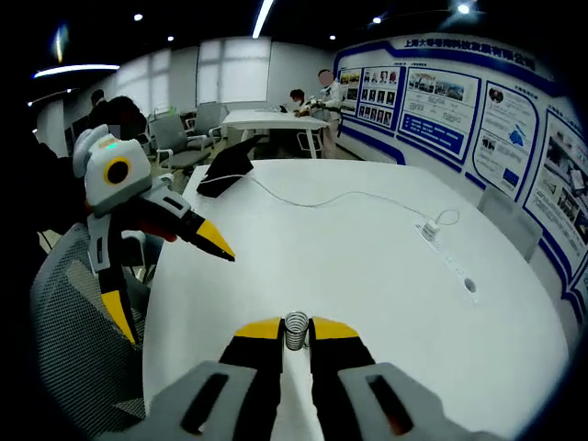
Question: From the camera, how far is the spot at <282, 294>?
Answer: 10.3 inches

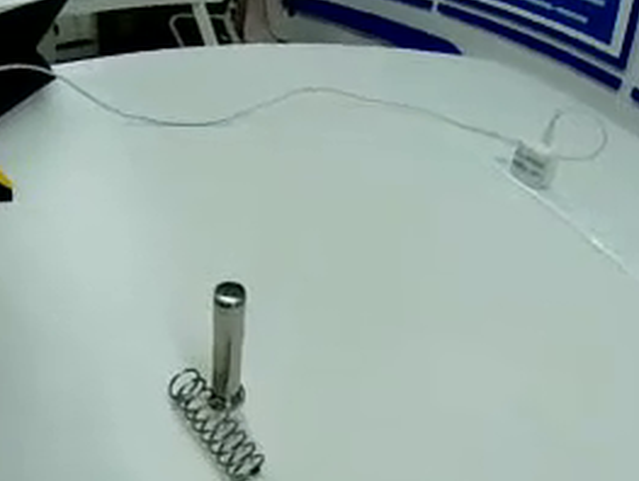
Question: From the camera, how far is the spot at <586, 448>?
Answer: 8.4 inches

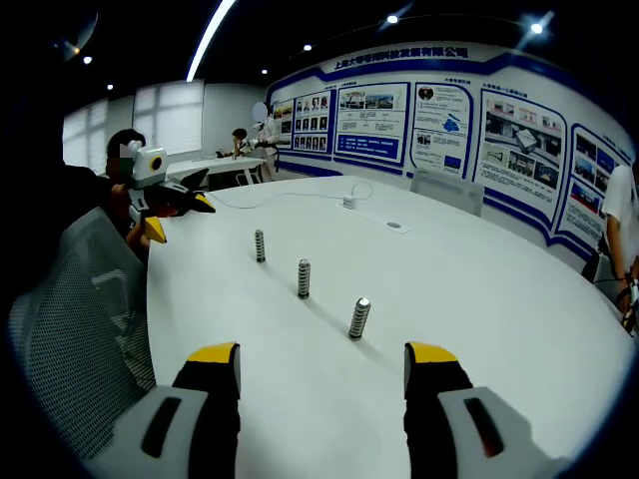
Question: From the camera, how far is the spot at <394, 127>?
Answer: 82.1 inches

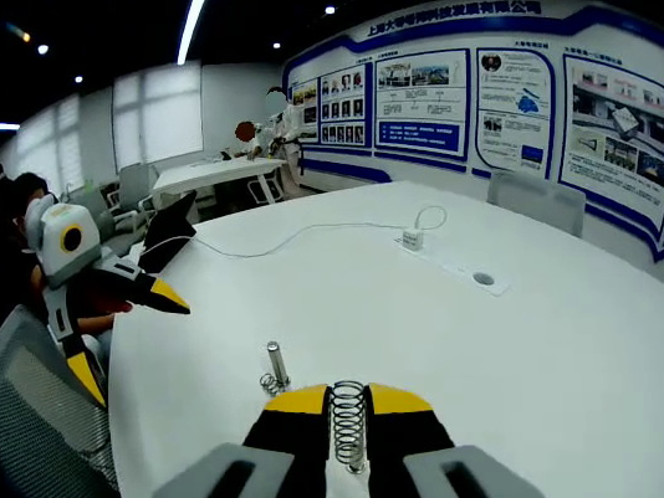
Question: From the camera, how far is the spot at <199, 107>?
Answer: 137.8 inches

